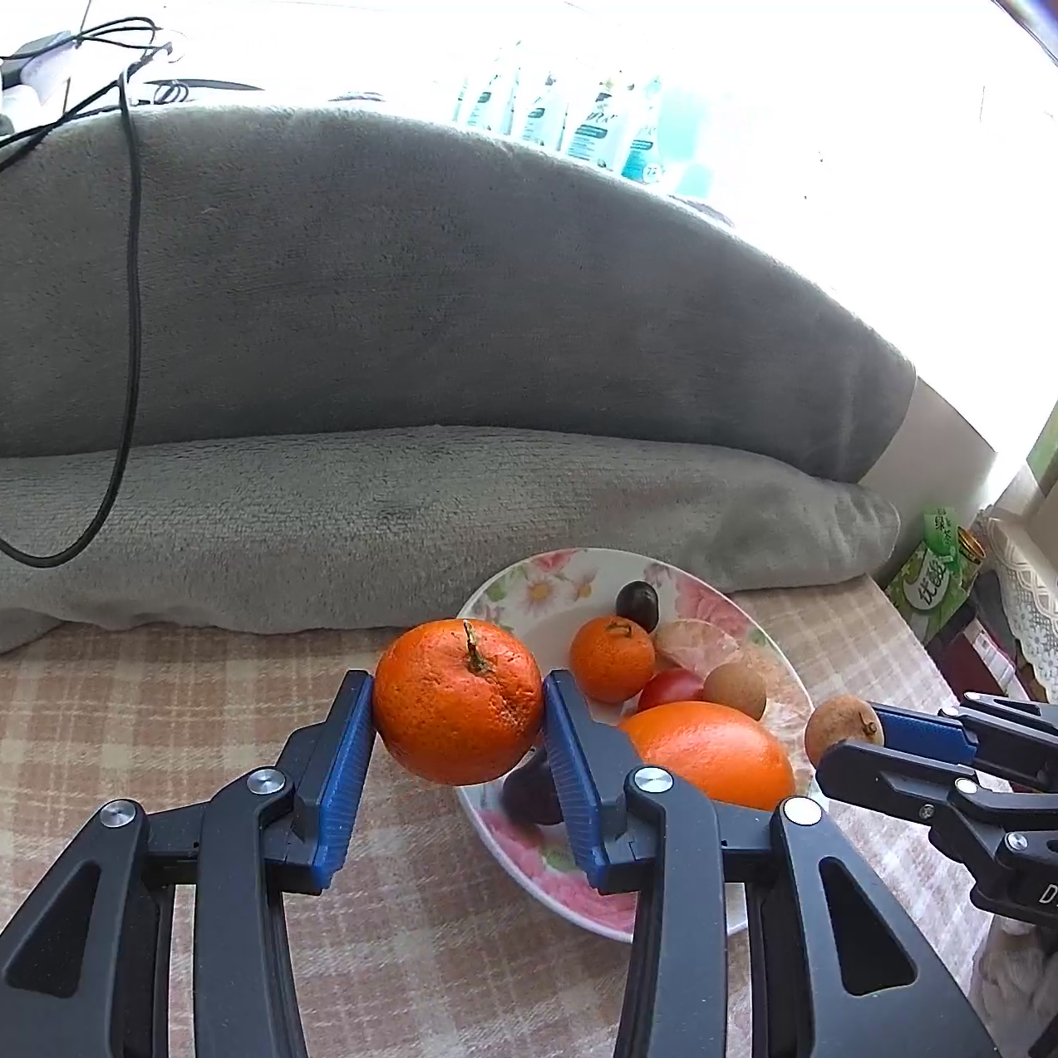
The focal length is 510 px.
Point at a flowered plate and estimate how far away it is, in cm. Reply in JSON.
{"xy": [541, 597], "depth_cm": 22.1}
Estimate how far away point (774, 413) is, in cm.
26.8
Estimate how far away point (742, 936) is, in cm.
13.9
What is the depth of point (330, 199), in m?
0.138
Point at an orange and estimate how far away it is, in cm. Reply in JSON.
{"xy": [458, 691], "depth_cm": 10.5}
